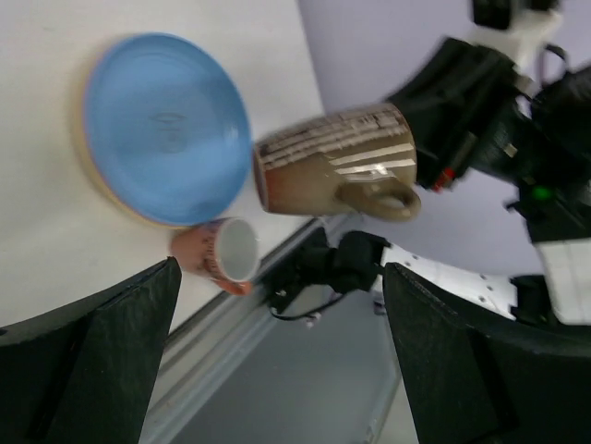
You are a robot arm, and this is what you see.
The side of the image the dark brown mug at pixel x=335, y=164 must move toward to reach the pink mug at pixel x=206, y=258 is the left.
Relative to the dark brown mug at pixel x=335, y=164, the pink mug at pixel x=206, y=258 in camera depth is farther.
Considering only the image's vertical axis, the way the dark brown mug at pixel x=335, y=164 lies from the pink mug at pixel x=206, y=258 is up.
